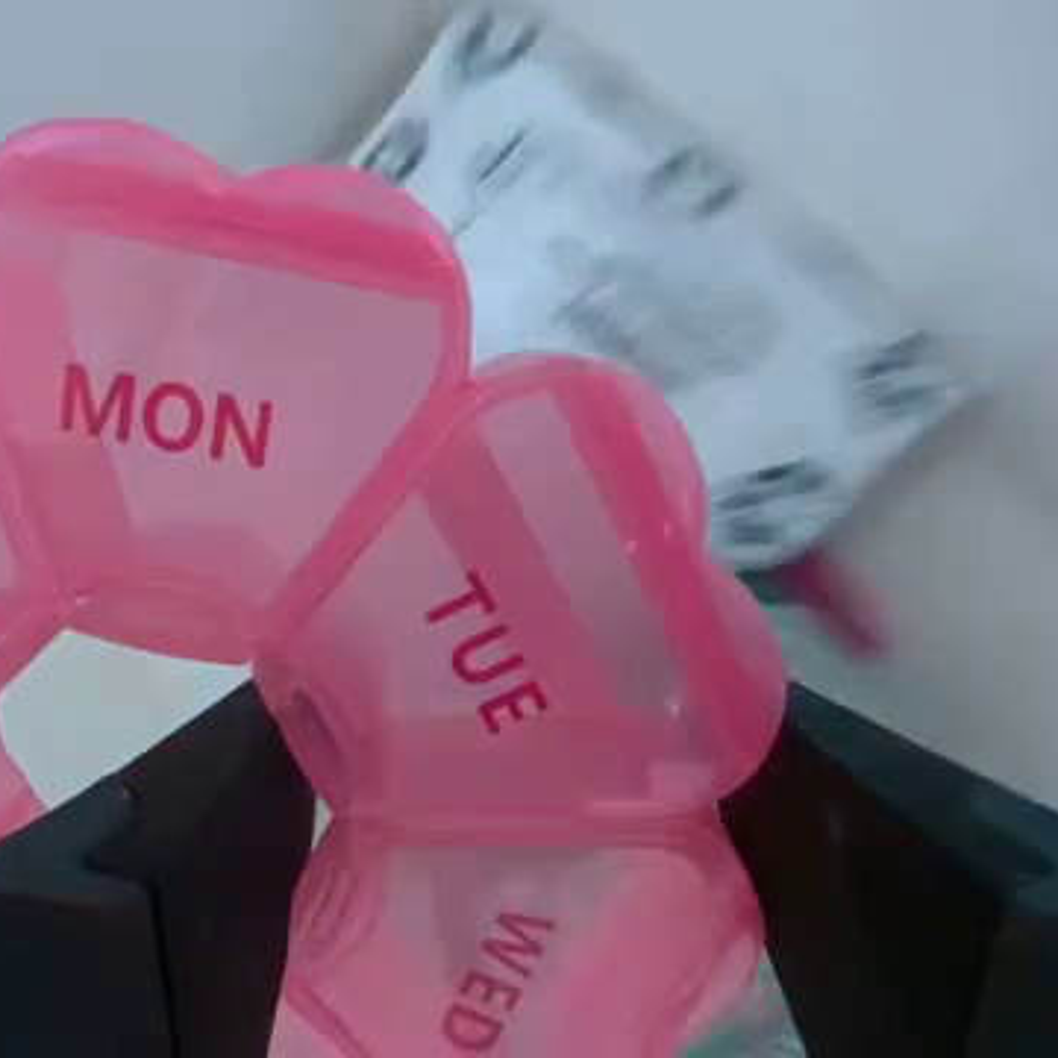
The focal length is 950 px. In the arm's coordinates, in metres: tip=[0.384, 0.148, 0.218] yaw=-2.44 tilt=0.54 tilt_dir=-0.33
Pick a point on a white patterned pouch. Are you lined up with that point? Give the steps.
White patterned pouch: pixel (668, 310)
Where the gripper would land: (662, 661)
Offset right in the picture ≈ 0.009 m
Offset up in the picture ≈ 0.097 m
Picture right, in the arm's axes = (cos(yaw), sin(yaw)) = (cos(-2.44), sin(-2.44)) = (-0.764, -0.645)
Picture up, in the arm's axes = (-sin(yaw), cos(yaw)) = (0.645, -0.764)
Move = offset right × picture right + offset up × picture up = 0.009 × (-0.764, -0.645) + 0.097 × (0.645, -0.764) = (0.056, -0.080) m
New position = tip + move = (0.384, 0.148) + (0.056, -0.080) = (0.440, 0.068) m
Distance to move = √(0.056² + (-0.080)²) = 0.098 m
Lined up (within 0.02 m)? 0.098 ≥ 0.02, so no
